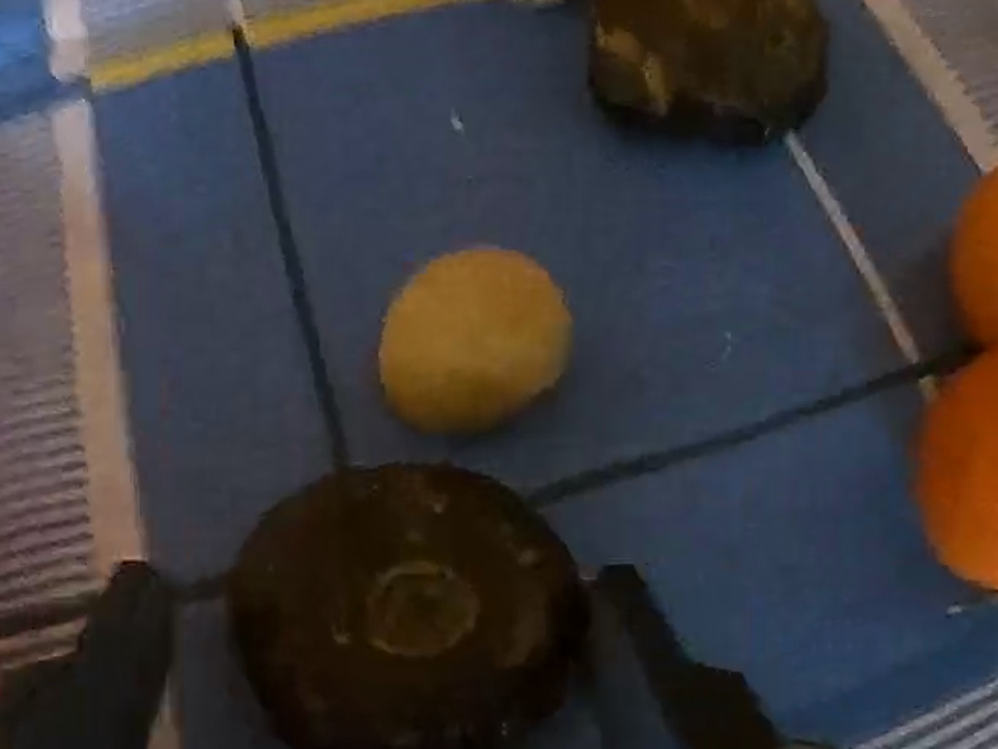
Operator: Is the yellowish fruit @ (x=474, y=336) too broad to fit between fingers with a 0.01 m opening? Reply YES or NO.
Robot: YES.
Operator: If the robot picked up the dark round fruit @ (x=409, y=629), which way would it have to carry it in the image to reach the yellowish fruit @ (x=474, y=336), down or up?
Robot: up
